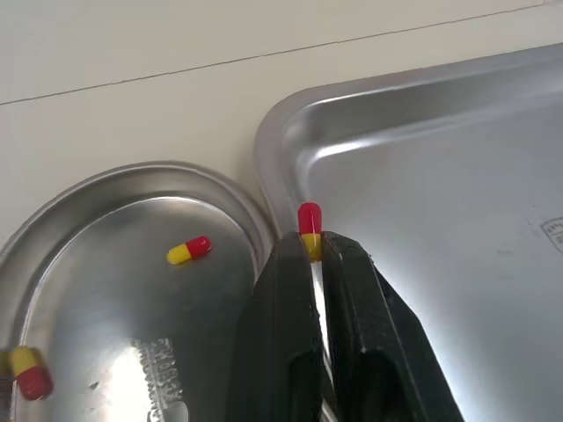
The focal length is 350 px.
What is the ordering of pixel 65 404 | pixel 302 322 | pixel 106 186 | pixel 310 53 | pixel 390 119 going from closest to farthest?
1. pixel 302 322
2. pixel 65 404
3. pixel 106 186
4. pixel 390 119
5. pixel 310 53

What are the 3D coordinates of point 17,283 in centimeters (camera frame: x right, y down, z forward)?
(-11.9, 3.3, 15.3)

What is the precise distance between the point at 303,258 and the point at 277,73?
0.610 ft

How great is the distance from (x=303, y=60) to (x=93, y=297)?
196 millimetres

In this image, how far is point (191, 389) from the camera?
0.468 feet

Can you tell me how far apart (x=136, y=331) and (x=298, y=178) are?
0.353 feet

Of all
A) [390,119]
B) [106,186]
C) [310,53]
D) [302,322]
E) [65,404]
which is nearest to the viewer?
[302,322]

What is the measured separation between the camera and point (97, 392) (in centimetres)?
13.9

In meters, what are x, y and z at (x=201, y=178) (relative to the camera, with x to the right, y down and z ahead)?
(-0.038, -0.015, 0.164)

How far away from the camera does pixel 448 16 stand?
27.6 cm

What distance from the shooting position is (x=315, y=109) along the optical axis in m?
0.185

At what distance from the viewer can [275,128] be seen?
0.178 m

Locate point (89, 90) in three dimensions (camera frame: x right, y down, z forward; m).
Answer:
(-0.124, -0.077, 0.219)

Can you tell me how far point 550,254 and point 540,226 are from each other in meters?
0.016

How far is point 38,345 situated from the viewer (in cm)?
14.5

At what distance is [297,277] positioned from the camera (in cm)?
7.2

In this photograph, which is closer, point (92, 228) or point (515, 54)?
point (92, 228)

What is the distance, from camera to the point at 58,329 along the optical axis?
14.8cm

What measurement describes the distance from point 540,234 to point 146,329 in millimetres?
206

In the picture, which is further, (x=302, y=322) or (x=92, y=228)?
(x=92, y=228)

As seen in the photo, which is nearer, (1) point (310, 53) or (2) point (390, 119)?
(2) point (390, 119)

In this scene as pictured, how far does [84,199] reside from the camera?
0.523ft
